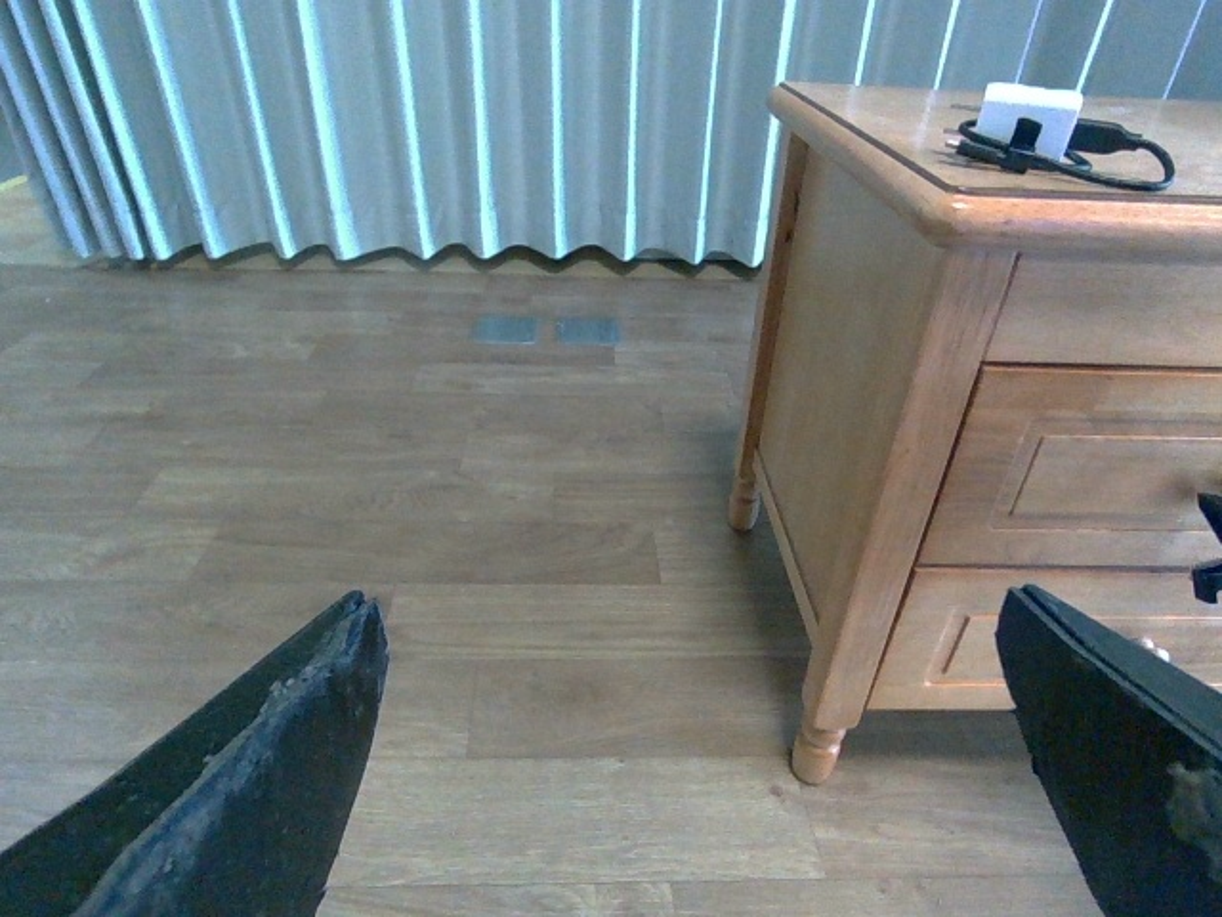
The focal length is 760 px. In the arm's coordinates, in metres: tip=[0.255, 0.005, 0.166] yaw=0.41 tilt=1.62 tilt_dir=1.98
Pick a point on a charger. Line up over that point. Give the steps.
Charger: pixel (1030, 119)
Going straight down, the gripper lands: below the image
Gap right in the image ≈ 0.206 m
Gap up in the image ≈ 0.350 m
Image right, in the arm's axes = (cos(yaw), sin(yaw)) = (cos(0.41), sin(0.41)) = (0.917, 0.399)
Image up, in the arm's axes = (-sin(yaw), cos(yaw)) = (-0.399, 0.917)
Move = gap right · image right + gap up · image up = 0.206 · (0.917, 0.399) + 0.350 · (-0.399, 0.917) = (0.049, 0.403) m
New position = tip + move = (0.255, 0.005) + (0.049, 0.403) = (0.304, 0.408) m
Length of the move = √(0.049² + 0.403²) = 0.406 m
Lined up before the move (within 0.02 m)? 0.406 ≥ 0.02, so no
